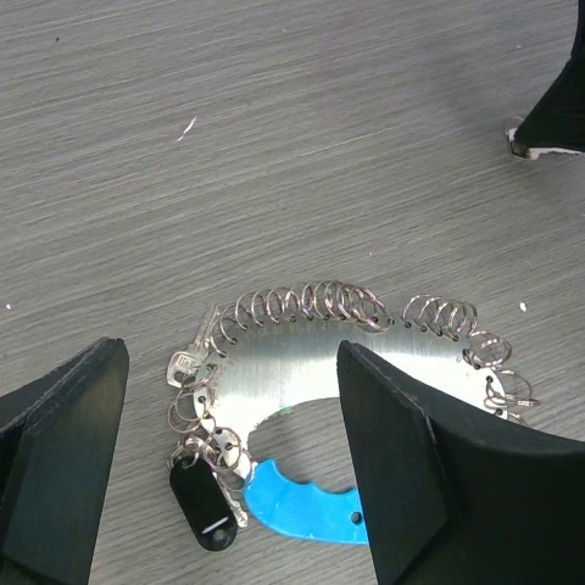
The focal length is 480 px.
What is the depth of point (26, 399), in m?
0.095
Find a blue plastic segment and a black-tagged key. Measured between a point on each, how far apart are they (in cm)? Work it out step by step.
Blue plastic segment: at (296, 511), depth ≈ 24.0 cm
Black-tagged key: at (210, 517), depth ≈ 23.8 cm
Difference in the image plane ≈ 4.4 cm
Depth difference = 24.0 − 23.8 = 0.2 cm
Straight-line distance = √(difference in the image plane² + depth difference²) = √(4.4² + 0.2²) = 4.4 cm
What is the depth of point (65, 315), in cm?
27.5
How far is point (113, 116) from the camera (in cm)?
32.1
